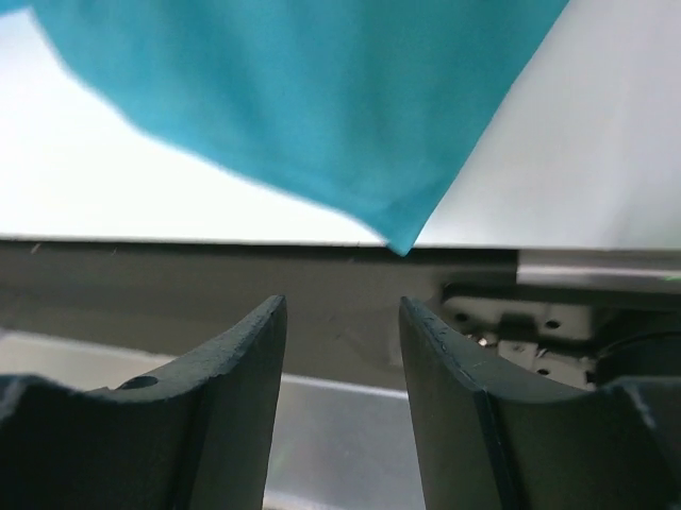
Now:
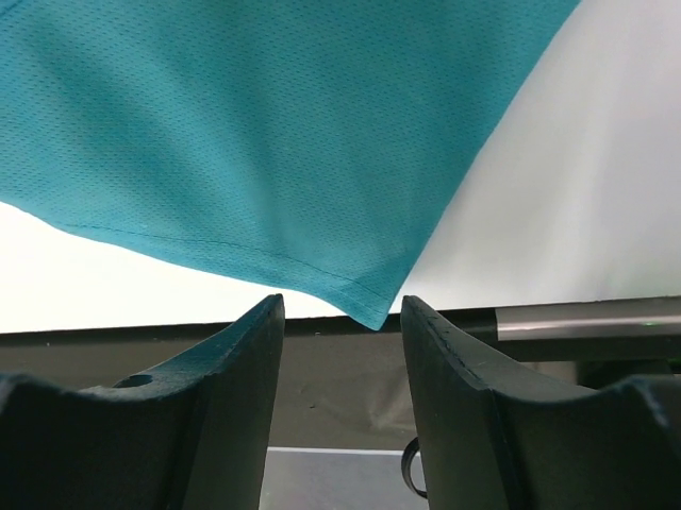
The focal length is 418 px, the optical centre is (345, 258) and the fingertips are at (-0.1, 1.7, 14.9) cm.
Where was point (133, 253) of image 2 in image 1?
[201, 156]
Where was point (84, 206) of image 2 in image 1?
[165, 106]
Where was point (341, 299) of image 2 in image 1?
[376, 223]
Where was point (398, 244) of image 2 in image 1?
[433, 170]
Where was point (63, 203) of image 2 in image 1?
[148, 101]
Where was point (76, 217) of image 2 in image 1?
[158, 115]
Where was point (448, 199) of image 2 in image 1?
[481, 130]
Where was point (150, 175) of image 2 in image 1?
[224, 83]
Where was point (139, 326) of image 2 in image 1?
[196, 240]
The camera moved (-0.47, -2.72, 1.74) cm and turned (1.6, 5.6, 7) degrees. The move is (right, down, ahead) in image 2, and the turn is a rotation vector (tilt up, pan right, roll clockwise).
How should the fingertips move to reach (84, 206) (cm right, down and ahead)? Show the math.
Same point in image 1: (165, 106)
Lens distortion: small
Corrected for the turn = (165, 106) rotated by (-1.6, -5.6, -7) degrees = (99, 138)
Disparity in y = 138 − 206 = -68 px
Pixels from centre = 138 − 258 = -120 px
Depth = (focal length × move down − pixels from centre × move ahead) ÷ disparity = (418 × (-2.72) − (-120) × 1.74) ÷ (-68) = (-1136.96 − (-208.8)) ÷ (-68) = -928.16 ÷ (-68) = 13.6 cm
Right of the camera = (x − centre x) × depth ÷ focal length = (84 − 345) × 13.6 ÷ 418 = -8.5 cm
Down from the camera = (y − centre y) × depth ÷ focal length = (206 − 258) × 13.6 ÷ 418 = -1.7 cm
Offset = (right, down, depth) − fingertips = (-8.5, -1.7, 13.6) − (-0.1, 1.7, 14.9) = (-8.4, -3.4, -1.3) cm
Would the fingertips close on that exact spot? no
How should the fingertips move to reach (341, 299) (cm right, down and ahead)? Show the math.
Same point in image 1: (376, 223)
Lens distortion: small
Corrected for the turn = (376, 223) rotated by (-1.6, -5.6, -7) degrees = (331, 234)
Disparity in y = 234 − 299 = -65 px
Pixels from centre = 234 − 258 = -24 px
Depth = (focal length × move down − pixels from centre × move ahead) ÷ disparity = (418 × (-2.72) − (-24) × 1.74) ÷ (-65) = (-1136.96 − (-41.76)) ÷ (-65) = -1095.2 ÷ (-65) = 16.8 cm
Right of the camera = (x − centre x) × depth ÷ focal length = (341 − 345) × 16.8 ÷ 418 = -0.2 cm
Down from the camera = (y − centre y) × depth ÷ focal length = (299 − 258) × 16.8 ÷ 418 = 1.6 cm
Offset = (right, down, depth) − fingertips = (-0.2, 1.6, 16.8) − (-0.1, 1.7, 14.9) = (-0.1, -0.1, 1.9) cm
Would the fingertips close on that exact spot? maybe
